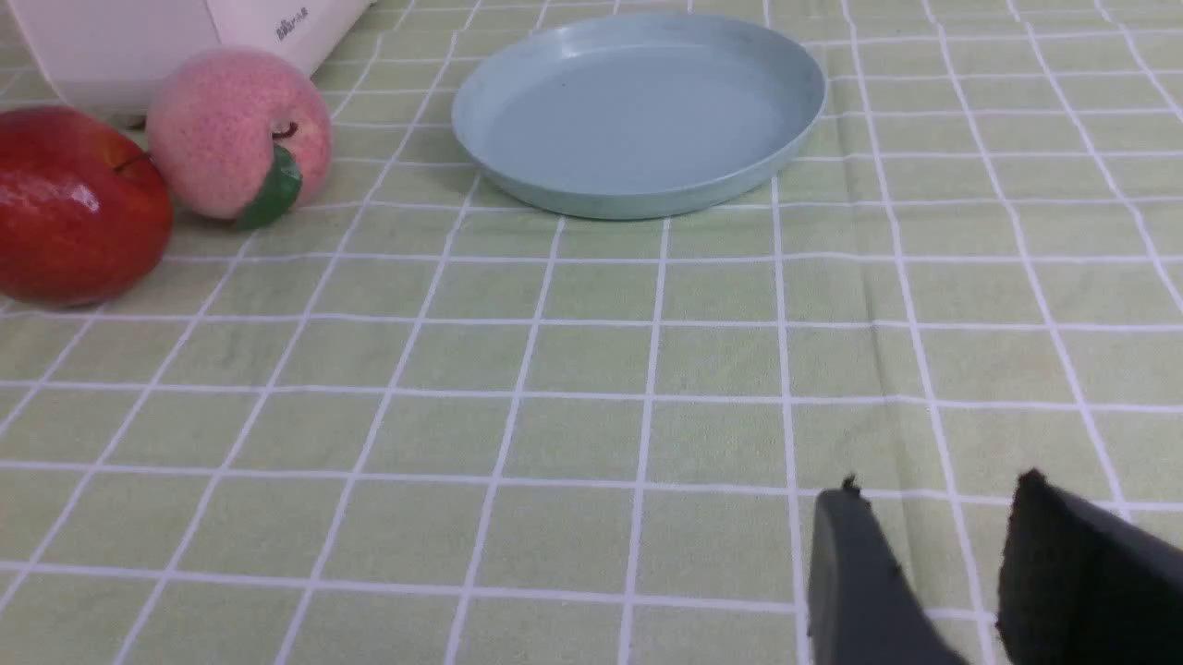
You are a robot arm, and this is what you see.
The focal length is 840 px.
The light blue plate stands 16 millimeters high.
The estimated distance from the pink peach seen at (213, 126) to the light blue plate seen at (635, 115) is 201 millimeters.
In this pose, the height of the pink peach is 74 millimeters.
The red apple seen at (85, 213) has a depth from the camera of 328 millimeters.
